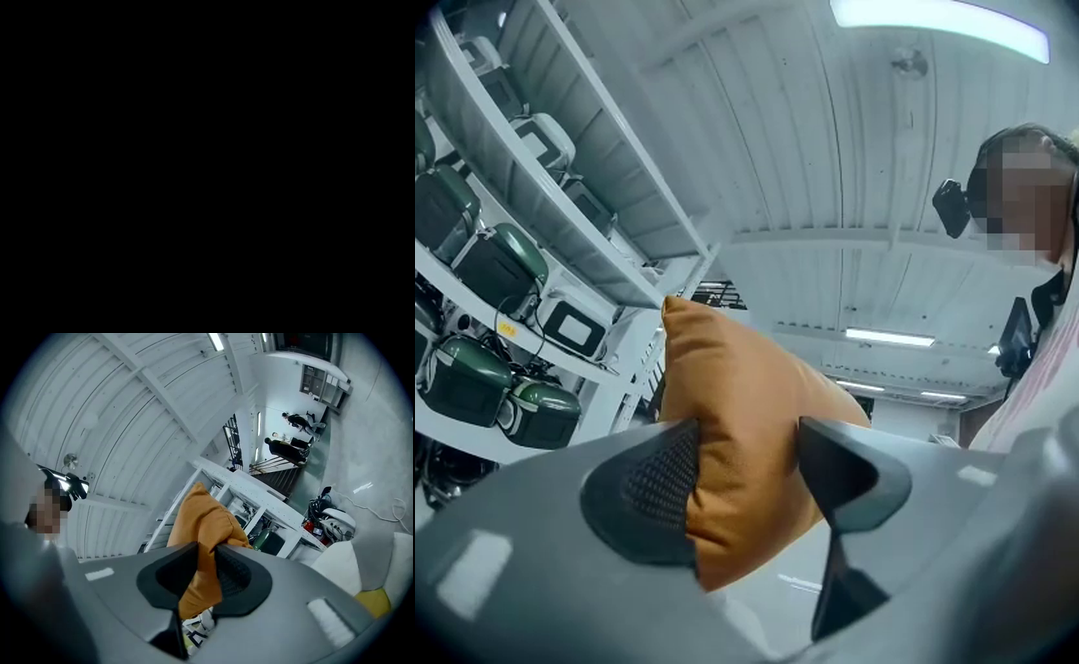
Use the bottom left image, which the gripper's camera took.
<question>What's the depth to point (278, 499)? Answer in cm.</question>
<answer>~112.5 centimetres</answer>
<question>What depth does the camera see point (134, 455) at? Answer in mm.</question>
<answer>~1347 millimetres</answer>
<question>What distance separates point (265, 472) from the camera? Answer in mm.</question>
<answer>~4763 millimetres</answer>
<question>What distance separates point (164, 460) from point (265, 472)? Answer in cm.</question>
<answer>~504.4 centimetres</answer>
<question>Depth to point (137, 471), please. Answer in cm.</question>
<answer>~155.0 centimetres</answer>
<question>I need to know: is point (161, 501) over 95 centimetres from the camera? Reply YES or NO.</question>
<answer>YES</answer>
